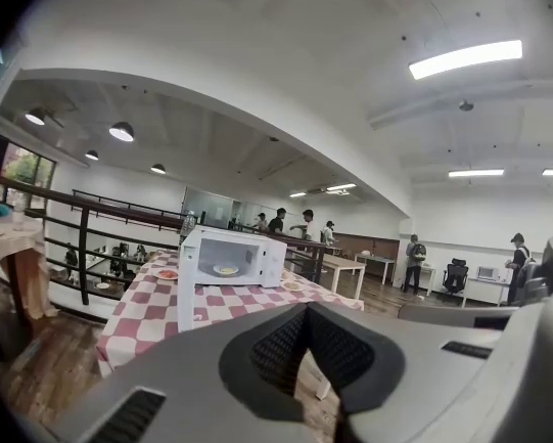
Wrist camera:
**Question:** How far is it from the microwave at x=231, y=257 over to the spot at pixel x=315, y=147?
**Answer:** 1.63 m

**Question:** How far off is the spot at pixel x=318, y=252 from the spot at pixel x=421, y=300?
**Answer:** 3.06 m

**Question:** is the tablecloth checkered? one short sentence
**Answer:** Yes, the tablecloth has a checkered pattern.

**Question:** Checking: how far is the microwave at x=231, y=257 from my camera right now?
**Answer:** 0.84 m

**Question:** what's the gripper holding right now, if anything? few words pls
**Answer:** Nothing, it's empty

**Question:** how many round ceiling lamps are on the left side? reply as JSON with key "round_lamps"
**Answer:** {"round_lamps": 4}

